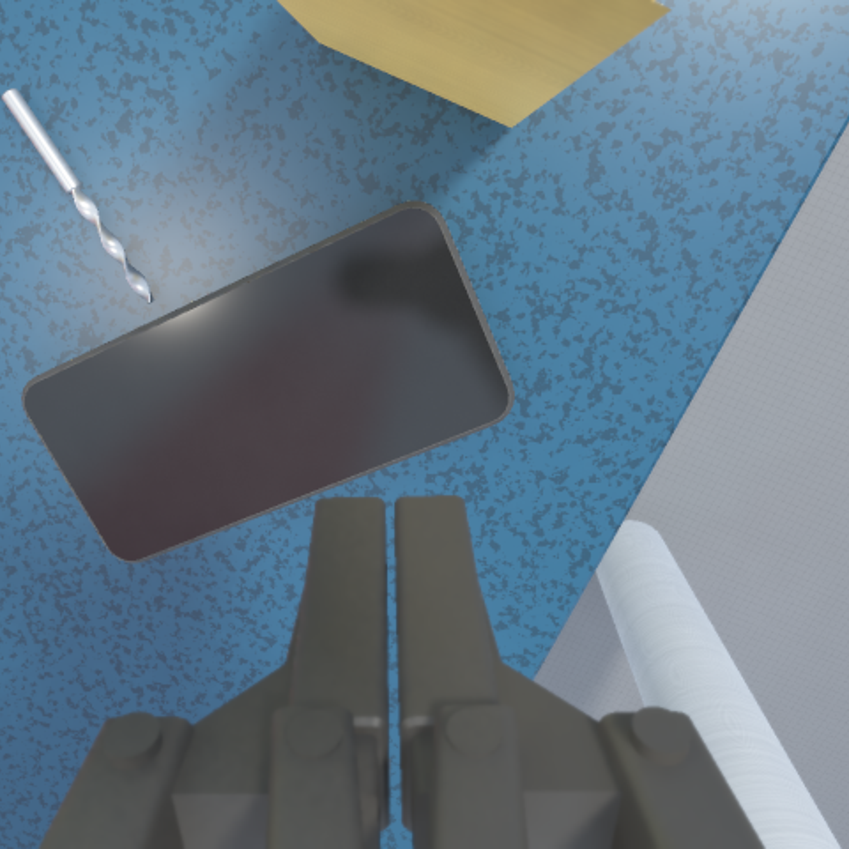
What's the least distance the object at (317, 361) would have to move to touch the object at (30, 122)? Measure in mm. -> 5 millimeters
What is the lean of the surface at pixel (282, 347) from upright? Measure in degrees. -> 90°
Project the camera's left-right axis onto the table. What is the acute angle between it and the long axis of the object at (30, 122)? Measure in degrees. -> 60°
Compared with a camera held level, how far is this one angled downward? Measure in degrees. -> 71°
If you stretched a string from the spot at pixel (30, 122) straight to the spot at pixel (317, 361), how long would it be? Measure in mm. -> 113 millimeters
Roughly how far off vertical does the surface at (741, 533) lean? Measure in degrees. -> 90°
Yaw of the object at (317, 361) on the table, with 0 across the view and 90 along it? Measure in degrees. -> 23°
